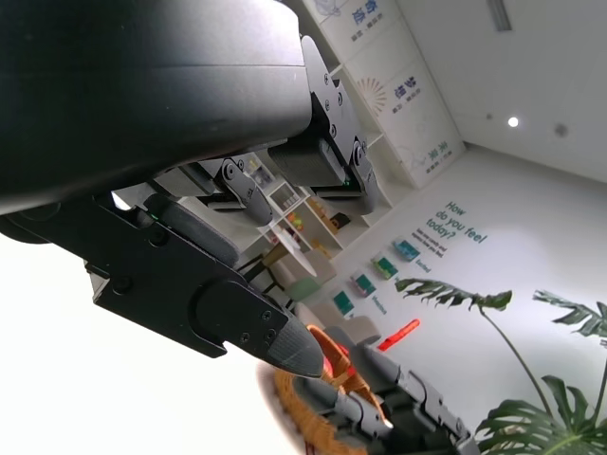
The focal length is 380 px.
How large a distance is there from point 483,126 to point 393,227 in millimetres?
1349

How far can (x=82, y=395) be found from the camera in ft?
0.853

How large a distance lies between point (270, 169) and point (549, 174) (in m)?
2.681

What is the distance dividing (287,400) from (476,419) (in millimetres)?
2552

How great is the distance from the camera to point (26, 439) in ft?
0.686

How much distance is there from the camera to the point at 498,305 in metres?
1.972

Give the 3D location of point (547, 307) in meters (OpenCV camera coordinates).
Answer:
(1.715, 0.576, 2.671)

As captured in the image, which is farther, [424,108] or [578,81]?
[424,108]

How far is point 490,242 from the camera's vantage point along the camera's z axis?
10.718 feet

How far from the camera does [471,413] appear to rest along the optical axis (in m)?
2.552

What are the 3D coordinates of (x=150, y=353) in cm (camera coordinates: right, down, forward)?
(-15.2, 12.1, 35.9)

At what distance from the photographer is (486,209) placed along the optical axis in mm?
3510

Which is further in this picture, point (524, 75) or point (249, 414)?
point (524, 75)

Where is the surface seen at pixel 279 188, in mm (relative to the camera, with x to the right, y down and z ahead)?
(-320, -430, 4110)

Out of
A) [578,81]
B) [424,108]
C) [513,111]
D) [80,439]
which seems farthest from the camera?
[424,108]

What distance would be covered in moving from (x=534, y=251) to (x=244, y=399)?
316.2 centimetres

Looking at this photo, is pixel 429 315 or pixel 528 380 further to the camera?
pixel 429 315

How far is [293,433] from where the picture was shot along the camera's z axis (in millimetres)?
479

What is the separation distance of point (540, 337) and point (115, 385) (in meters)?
2.956

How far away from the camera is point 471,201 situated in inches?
144.43

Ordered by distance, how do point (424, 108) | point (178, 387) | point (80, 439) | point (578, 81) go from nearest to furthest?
point (80, 439)
point (178, 387)
point (578, 81)
point (424, 108)

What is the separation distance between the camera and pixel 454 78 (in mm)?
3498

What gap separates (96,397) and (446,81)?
401.5 cm
